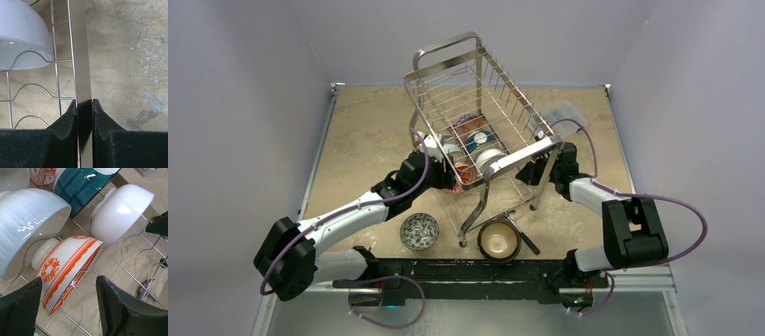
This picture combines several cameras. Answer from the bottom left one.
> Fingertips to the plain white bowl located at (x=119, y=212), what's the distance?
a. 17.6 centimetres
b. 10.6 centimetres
b. 10.6 centimetres
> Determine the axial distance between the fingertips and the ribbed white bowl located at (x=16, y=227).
2.2 centimetres
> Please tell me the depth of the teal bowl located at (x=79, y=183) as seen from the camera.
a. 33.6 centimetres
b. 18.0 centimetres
b. 18.0 centimetres
